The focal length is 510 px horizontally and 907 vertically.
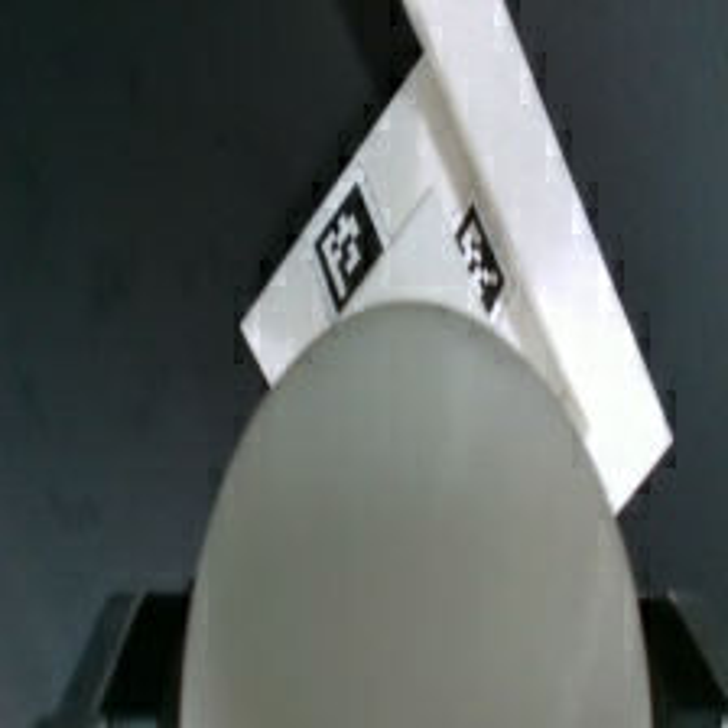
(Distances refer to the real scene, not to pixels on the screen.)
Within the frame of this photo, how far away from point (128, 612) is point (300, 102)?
0.128 m

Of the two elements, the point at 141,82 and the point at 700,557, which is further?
the point at 700,557

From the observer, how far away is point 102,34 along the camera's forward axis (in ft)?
0.608

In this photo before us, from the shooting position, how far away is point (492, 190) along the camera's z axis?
6.33 inches

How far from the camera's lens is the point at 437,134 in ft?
0.570

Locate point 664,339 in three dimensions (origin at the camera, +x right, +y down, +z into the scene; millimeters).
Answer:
(112, -4, 196)

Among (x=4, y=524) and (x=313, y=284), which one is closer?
(x=313, y=284)

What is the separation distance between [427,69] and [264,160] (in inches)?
2.44

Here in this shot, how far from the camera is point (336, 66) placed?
0.607 feet

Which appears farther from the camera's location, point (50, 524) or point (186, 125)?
point (50, 524)

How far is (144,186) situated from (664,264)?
0.194 m

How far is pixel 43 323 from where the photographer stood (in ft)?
0.663

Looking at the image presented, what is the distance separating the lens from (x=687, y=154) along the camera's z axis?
18.5 cm

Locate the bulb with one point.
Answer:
(407, 521)

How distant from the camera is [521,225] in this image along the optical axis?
0.162 m

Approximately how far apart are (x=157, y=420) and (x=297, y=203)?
0.249 ft

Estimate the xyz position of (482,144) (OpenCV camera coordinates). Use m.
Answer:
(0.035, -0.037, 0.159)

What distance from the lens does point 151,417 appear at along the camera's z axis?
0.677 ft
